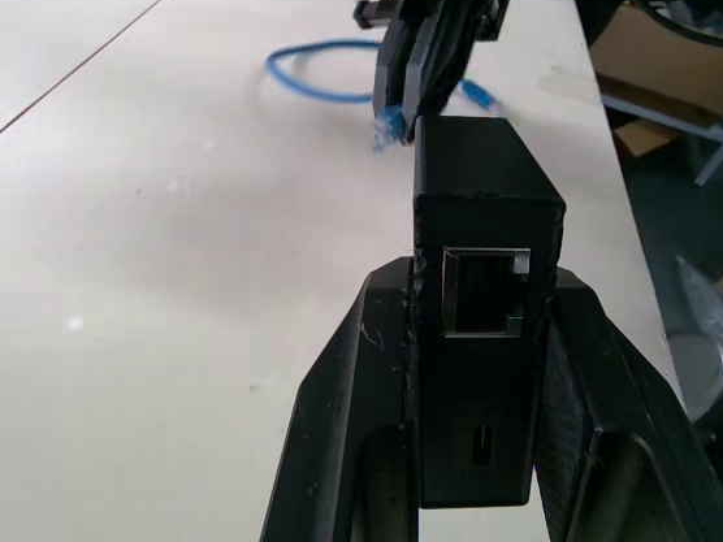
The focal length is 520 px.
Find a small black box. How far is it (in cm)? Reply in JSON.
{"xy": [489, 209], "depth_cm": 6.9}
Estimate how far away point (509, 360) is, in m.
0.074
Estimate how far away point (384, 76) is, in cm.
25.0
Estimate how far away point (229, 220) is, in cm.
26.2
